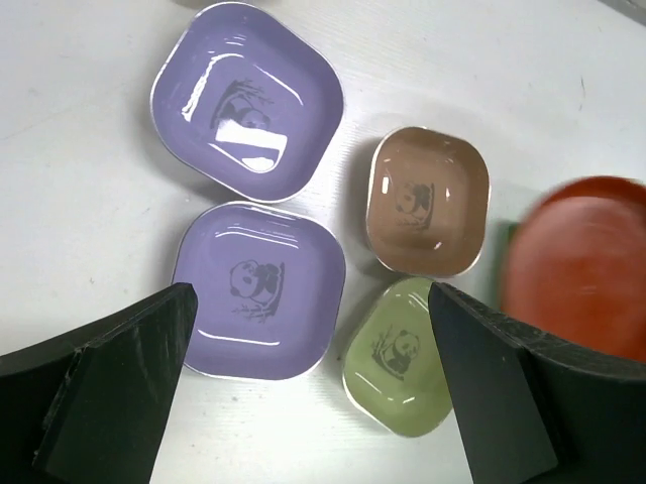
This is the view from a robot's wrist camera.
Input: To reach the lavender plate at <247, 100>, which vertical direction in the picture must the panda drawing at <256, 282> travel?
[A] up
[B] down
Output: [A] up
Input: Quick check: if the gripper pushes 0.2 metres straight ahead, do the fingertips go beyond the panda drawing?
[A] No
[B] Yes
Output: [B] Yes
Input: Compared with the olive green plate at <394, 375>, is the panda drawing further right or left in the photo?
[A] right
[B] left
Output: [B] left
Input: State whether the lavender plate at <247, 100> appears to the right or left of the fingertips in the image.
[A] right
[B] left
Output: [B] left
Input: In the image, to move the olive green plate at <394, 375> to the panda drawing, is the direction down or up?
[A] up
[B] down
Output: [A] up
